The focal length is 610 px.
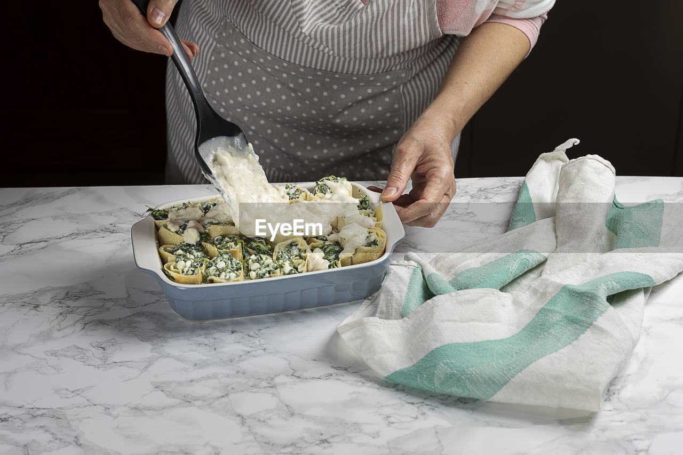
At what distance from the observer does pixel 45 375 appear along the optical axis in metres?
0.72

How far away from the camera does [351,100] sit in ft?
4.25

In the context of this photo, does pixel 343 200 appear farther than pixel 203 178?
No

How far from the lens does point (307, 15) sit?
1186mm

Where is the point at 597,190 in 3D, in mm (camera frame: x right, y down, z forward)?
(431, -62, 1031)

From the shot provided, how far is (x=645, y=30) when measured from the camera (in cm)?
239

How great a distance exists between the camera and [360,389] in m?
0.70

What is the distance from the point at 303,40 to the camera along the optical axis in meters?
1.22

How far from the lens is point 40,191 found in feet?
4.07

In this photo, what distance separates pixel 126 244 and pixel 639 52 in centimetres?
219

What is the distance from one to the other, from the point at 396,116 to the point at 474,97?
186 mm

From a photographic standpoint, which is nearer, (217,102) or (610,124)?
(217,102)

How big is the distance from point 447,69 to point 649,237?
0.59 m

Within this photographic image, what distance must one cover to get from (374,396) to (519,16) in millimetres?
924

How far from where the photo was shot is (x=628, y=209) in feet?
3.30

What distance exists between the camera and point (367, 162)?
1415 mm

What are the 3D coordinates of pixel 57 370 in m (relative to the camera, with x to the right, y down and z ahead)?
(-0.34, 0.17, 0.73)

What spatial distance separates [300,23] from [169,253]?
0.58 m

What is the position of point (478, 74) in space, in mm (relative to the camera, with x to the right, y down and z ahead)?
(276, -308, 1236)

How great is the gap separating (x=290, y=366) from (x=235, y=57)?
30.9 inches

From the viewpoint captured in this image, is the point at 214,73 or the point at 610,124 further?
the point at 610,124

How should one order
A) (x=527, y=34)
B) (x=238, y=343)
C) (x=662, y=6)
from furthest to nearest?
1. (x=662, y=6)
2. (x=527, y=34)
3. (x=238, y=343)

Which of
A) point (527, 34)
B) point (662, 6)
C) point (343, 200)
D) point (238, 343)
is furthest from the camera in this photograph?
point (662, 6)
